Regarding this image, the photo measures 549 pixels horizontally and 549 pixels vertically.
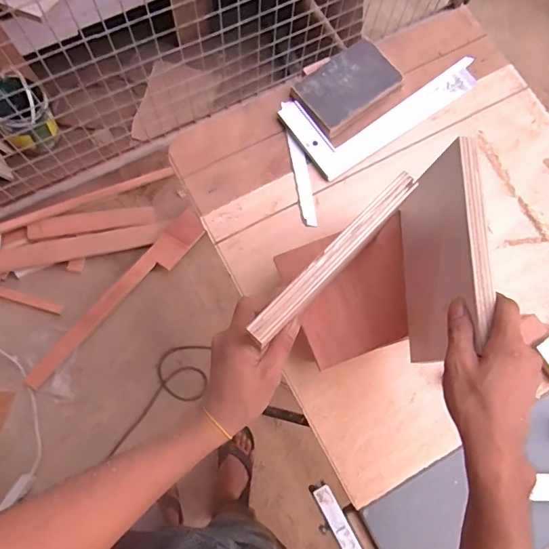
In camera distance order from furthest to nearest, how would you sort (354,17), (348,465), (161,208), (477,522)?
(161,208)
(354,17)
(348,465)
(477,522)

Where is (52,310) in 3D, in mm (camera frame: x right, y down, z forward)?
(-671, 108, 1354)

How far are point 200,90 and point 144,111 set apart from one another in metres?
0.171

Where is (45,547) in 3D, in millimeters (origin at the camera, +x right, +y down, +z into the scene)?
(-184, 220, 360)

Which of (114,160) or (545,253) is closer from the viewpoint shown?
(545,253)

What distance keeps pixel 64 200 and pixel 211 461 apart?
90.1cm

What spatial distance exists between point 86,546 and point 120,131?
1.159 metres

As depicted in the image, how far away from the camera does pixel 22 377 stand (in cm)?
125.2

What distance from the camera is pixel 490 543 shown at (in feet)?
1.118

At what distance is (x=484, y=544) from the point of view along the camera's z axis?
0.345 metres

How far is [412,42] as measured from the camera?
726 millimetres

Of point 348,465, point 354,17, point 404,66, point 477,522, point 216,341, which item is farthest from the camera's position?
point 354,17

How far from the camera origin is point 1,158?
114.0cm

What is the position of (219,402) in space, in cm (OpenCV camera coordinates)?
(-5.3, 12.3, 42.8)

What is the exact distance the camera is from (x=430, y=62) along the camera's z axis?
28.37 inches

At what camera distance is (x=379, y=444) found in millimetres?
588

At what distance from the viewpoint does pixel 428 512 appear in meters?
0.569

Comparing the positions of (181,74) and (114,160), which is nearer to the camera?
(181,74)

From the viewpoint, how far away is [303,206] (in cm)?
65.8

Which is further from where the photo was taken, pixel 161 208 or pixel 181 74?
pixel 161 208

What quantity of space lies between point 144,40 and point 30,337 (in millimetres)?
882

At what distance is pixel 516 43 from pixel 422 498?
67.13 inches

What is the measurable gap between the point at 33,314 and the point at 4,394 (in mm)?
250
